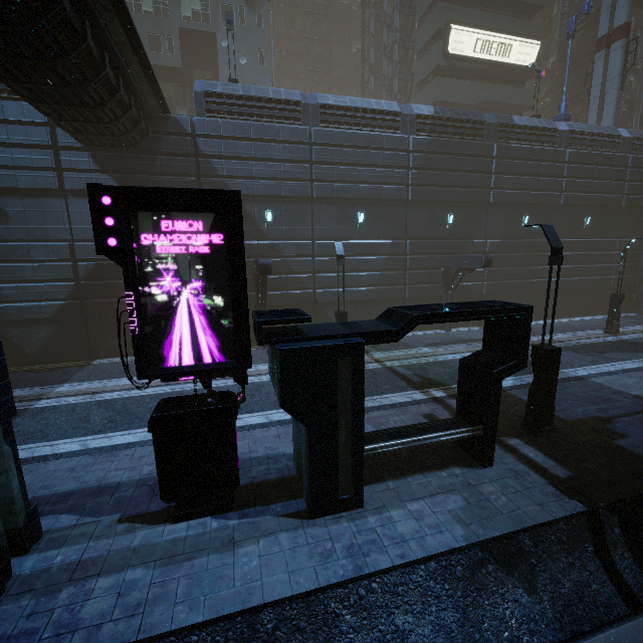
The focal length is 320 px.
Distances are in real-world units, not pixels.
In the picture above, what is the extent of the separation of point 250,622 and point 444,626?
9.74 feet

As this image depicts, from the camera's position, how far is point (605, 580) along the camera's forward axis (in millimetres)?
5688

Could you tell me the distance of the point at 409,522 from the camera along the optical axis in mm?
6020

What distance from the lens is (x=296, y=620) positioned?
4703 millimetres

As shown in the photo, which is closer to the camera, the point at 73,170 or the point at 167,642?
the point at 167,642

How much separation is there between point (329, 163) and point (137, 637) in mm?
19196

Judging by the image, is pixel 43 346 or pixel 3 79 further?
pixel 43 346

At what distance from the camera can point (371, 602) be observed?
4977 mm

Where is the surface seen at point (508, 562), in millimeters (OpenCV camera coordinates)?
(3276, 4207, 5621)

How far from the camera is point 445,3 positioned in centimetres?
2947

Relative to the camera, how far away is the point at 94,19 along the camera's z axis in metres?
8.85

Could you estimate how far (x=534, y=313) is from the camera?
24.1m

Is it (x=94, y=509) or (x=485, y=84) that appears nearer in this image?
(x=94, y=509)

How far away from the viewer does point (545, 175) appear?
71.9ft

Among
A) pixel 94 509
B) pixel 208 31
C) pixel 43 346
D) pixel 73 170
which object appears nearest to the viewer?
pixel 94 509

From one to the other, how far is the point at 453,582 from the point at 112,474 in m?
7.50

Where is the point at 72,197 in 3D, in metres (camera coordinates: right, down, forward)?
(-11.85, -5.91, 15.32)

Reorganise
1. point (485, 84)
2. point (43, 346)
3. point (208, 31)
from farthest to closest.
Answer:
point (485, 84) > point (208, 31) > point (43, 346)

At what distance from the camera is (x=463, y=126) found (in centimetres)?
2019

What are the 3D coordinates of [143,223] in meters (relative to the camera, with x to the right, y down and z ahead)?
(-2.92, -1.60, 5.26)

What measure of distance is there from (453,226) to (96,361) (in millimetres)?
22178

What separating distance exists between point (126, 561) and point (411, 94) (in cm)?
4301

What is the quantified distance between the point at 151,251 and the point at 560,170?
27.1 m
